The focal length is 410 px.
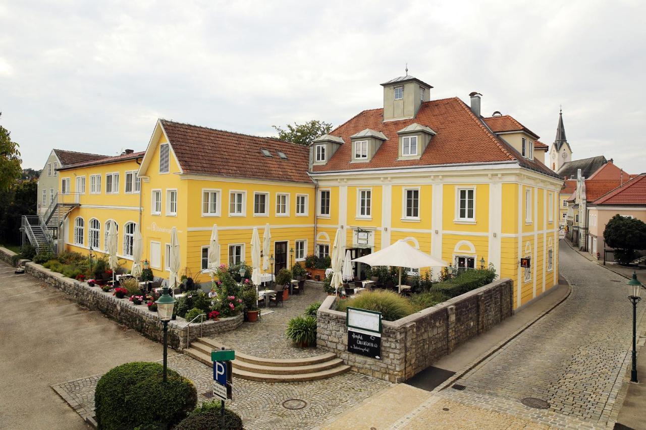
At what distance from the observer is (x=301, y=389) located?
34.5 ft

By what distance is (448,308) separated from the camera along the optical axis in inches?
509

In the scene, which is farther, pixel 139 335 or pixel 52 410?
pixel 139 335

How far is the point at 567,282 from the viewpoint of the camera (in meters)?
27.1

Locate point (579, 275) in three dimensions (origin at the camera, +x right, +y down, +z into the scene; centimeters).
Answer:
(1869, 442, 3023)

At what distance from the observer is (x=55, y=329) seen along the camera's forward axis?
15719mm

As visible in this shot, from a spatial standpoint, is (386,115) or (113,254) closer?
(113,254)

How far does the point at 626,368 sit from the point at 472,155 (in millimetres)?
10916

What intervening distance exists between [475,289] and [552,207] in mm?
11964

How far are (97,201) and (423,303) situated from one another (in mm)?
23835

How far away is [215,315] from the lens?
558 inches

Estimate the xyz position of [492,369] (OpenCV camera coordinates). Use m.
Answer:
(4.91, 4.48, 12.02)

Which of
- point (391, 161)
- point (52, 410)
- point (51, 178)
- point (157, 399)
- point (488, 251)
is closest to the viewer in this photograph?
point (157, 399)

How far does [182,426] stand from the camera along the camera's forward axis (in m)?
7.13

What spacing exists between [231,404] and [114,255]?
1394 cm

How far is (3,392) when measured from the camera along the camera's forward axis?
10602mm

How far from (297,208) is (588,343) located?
1611 centimetres

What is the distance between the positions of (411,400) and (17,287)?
23069 millimetres

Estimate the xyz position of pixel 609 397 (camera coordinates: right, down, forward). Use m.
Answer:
(7.05, 4.50, 10.19)

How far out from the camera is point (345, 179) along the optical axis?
24641 millimetres

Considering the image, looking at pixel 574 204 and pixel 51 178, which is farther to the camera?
pixel 574 204

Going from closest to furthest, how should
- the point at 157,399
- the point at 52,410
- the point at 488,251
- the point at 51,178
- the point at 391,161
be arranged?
the point at 157,399 < the point at 52,410 < the point at 488,251 < the point at 391,161 < the point at 51,178

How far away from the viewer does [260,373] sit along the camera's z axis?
11.2m
